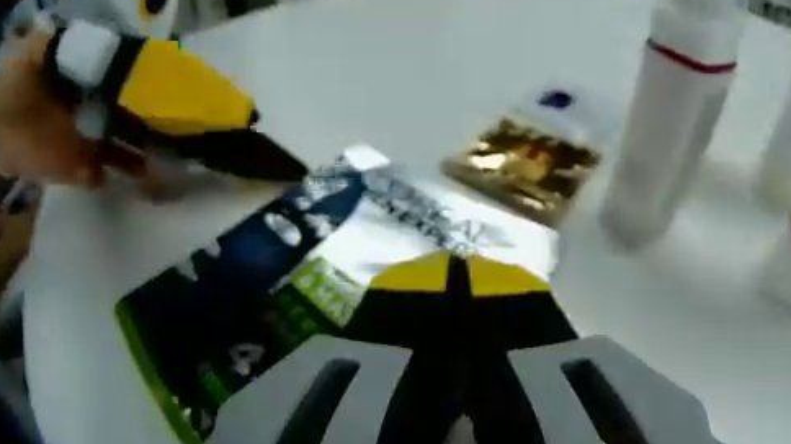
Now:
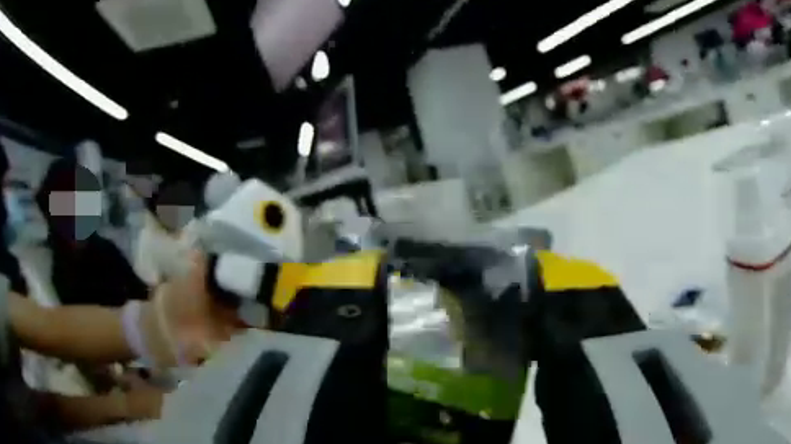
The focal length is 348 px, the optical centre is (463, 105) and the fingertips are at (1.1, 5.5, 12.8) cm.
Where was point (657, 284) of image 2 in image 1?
[524, 82]
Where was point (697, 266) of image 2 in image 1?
[576, 75]
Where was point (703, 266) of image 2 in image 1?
[585, 77]
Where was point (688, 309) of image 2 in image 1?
[556, 111]
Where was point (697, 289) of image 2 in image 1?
[571, 95]
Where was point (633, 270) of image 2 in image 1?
[496, 62]
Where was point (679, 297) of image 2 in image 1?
[546, 96]
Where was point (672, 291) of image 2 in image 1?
[539, 88]
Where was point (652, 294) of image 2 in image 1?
[516, 86]
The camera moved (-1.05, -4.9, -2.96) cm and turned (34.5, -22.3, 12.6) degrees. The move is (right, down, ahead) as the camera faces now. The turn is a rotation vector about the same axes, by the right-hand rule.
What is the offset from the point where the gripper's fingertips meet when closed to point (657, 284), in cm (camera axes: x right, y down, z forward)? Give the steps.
Match in image 1: (524, 82)
Lens distortion: too large to triangulate
Estimated depth ~ 23.8 cm
Right of the camera ~ 16.9 cm
Down from the camera ~ 15.7 cm
Offset = (right, down, depth) - fingertips = (16.9, 15.7, 23.8) - (1.1, 5.5, 12.8) = (15.8, 10.2, 11.0) cm
Between the fingers? no
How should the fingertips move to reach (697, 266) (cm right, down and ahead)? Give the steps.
Match in image 1: (576, 75)
Lens distortion: too large to triangulate
Estimated depth ~ 23.3 cm
Right of the camera ~ 20.8 cm
Down from the camera ~ 14.4 cm
Offset = (right, down, depth) - fingertips = (20.8, 14.4, 23.3) - (1.1, 5.5, 12.8) = (19.7, 8.9, 10.5) cm
Between the fingers? no
